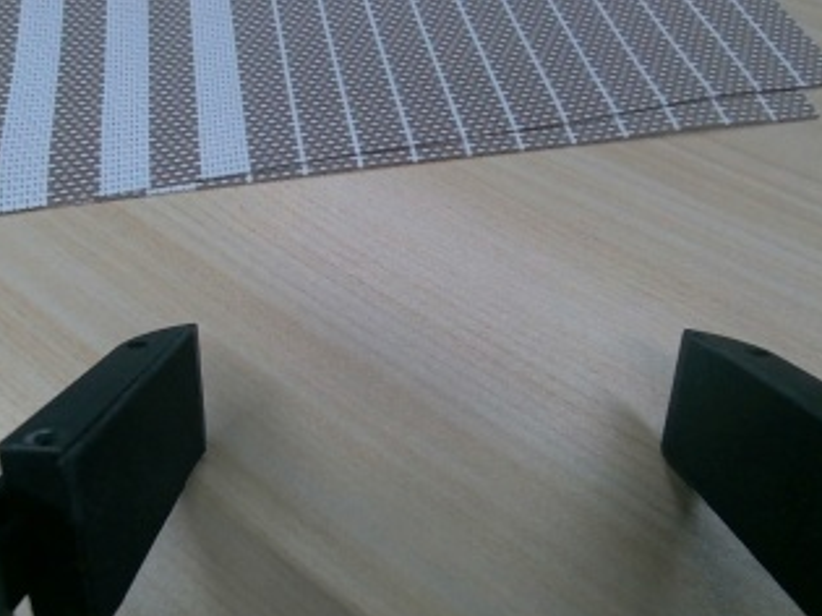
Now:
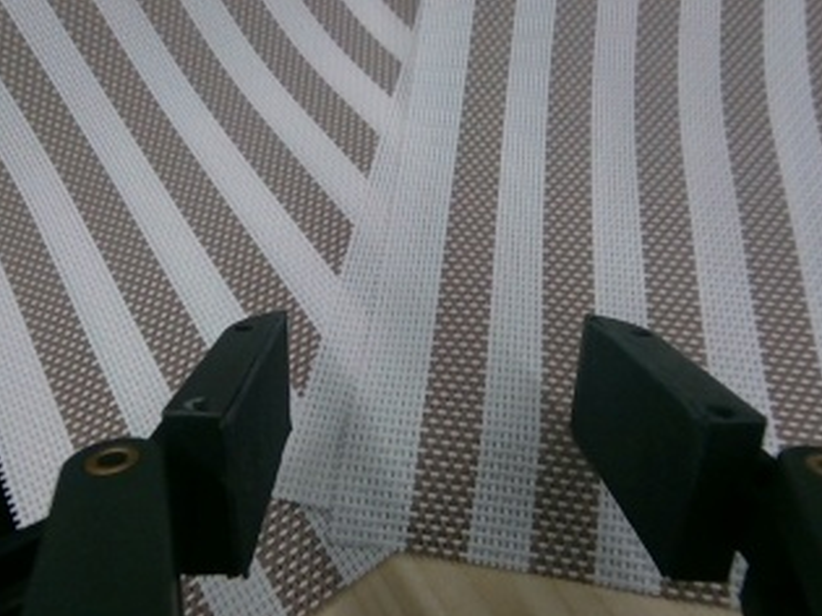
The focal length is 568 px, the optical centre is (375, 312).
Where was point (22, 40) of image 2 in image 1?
out of view
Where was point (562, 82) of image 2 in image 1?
out of view
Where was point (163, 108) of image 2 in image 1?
out of view
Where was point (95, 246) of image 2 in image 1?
out of view
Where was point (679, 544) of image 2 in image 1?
on the gripper
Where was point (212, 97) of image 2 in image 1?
out of view
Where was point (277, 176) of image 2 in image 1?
out of view
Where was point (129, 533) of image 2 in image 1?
on the gripper
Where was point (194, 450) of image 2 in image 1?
on the gripper
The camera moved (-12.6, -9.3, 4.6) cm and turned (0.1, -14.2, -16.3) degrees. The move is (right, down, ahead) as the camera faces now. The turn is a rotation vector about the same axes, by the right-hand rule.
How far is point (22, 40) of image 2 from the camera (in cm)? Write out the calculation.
Same point in image 1: out of view, so can't triangulate
Estimated depth ≈ 18.8 cm
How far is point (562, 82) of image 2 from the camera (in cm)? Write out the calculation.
Same point in image 1: out of view, so can't triangulate
Estimated depth ≈ 16.2 cm
